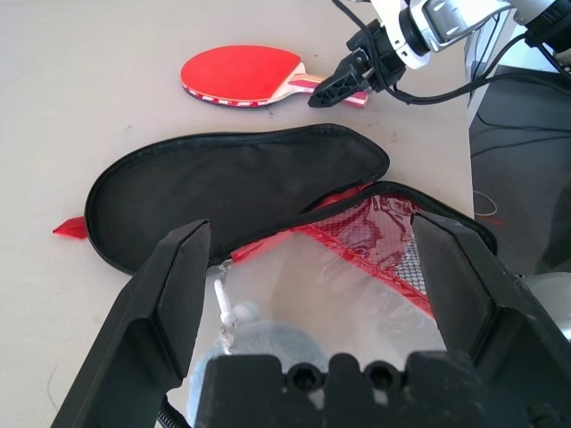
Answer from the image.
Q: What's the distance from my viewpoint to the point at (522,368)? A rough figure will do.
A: around 0.07 m
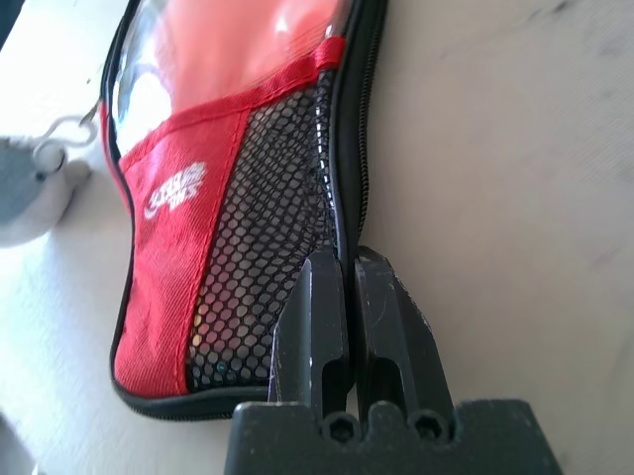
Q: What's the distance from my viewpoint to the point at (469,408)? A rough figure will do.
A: around 0.06 m
